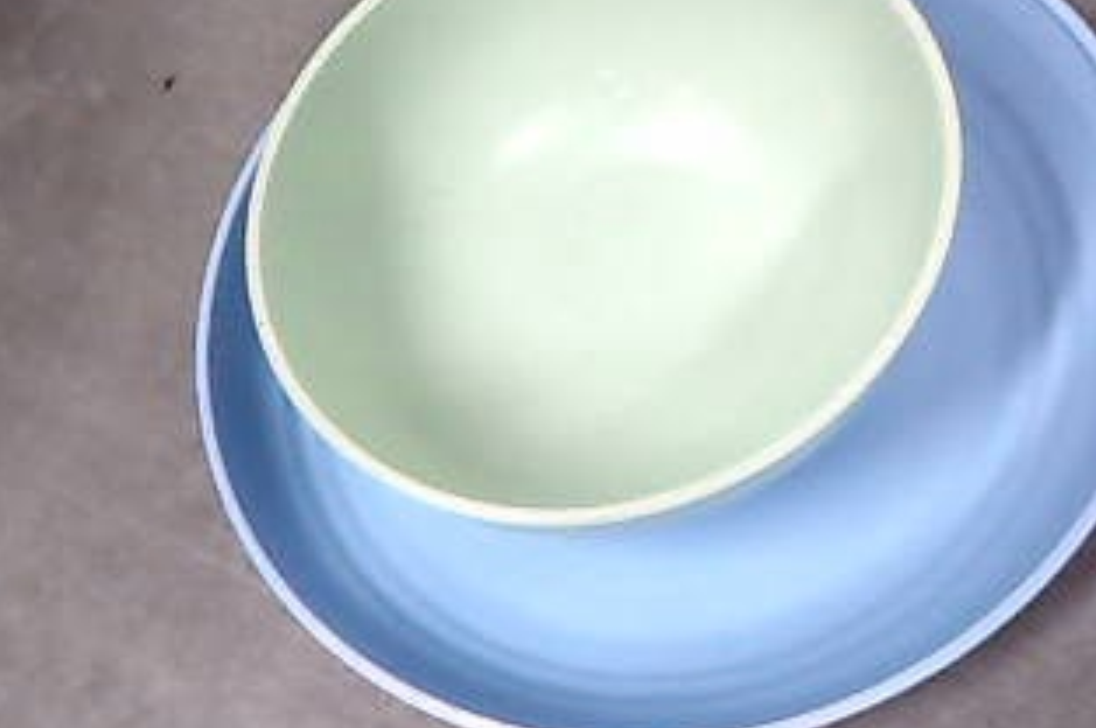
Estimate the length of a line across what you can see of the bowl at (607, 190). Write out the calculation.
True span ≈ 13.8 cm
Edges: (253, 206), (954, 206)
Span in pixels = 954 − 253 = 701 px
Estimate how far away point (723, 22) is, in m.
0.339
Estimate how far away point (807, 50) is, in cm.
32.6
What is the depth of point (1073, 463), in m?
0.301
